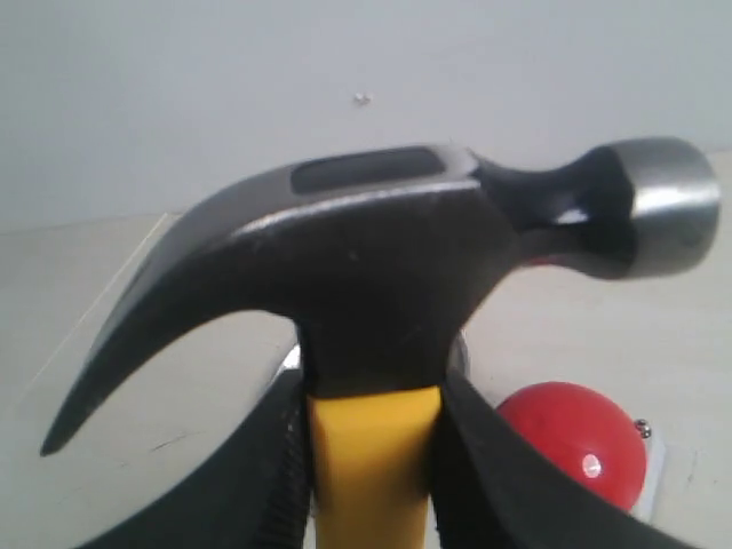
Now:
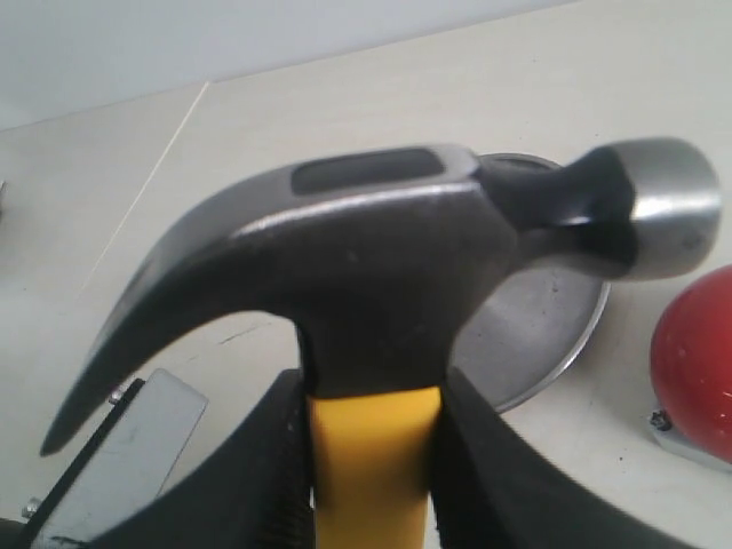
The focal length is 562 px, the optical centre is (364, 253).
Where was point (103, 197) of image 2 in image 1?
[53, 311]
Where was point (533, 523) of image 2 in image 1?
on the gripper
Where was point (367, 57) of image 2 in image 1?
hidden
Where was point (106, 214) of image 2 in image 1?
[54, 327]
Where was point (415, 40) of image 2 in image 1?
hidden
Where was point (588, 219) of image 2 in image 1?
moved
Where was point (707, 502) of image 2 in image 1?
out of view
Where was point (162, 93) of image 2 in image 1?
[124, 219]
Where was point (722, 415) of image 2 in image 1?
hidden
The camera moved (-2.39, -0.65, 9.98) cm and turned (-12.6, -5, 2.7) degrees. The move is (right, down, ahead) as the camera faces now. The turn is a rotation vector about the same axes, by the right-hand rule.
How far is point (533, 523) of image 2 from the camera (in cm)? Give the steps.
In image 1: it moves with the camera, so can't triangulate
Estimated depth ≈ 6.5 cm
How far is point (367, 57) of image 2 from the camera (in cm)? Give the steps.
In image 1: hidden, so can't triangulate
Estimated depth ≈ 63.4 cm
